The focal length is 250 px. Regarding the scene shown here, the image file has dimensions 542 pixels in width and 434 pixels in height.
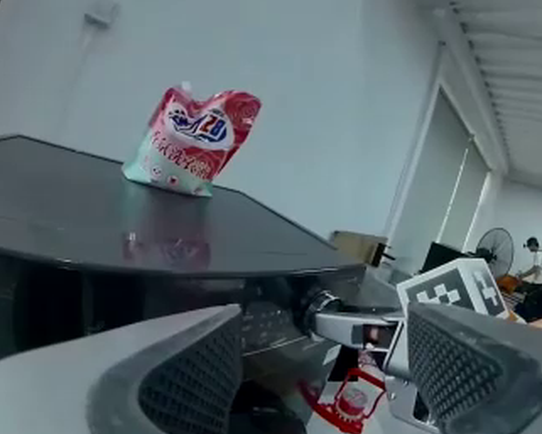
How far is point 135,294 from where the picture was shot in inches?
7.49

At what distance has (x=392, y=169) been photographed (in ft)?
5.50

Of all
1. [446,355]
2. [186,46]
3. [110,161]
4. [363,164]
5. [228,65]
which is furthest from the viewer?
[363,164]

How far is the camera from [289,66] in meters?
0.99

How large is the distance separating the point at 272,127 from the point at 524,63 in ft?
8.24

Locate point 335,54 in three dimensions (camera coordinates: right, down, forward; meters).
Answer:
(0.293, -0.806, 1.081)

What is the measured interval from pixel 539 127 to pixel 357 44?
3239 mm

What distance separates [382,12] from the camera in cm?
112.5

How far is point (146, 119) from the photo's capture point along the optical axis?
81.1 centimetres

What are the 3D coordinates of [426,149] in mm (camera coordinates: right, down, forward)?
(1504, -650, 2121)

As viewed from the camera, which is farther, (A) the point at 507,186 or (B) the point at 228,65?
(A) the point at 507,186

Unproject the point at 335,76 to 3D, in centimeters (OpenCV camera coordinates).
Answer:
(30.3, -70.7, 113.1)

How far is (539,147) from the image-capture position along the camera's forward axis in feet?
8.27

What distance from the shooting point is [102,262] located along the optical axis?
0.591 feet

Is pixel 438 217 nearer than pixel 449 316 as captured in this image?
No

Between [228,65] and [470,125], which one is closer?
[228,65]

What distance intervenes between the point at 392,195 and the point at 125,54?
181.5 centimetres

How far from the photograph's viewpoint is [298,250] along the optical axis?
1.180 ft

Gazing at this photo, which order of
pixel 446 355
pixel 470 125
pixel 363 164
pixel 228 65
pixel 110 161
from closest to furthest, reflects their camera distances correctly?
1. pixel 446 355
2. pixel 110 161
3. pixel 228 65
4. pixel 363 164
5. pixel 470 125

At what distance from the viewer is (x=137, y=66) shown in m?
0.73

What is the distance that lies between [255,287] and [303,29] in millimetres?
1143

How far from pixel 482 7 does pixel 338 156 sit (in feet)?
5.70

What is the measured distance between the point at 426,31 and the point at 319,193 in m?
1.57
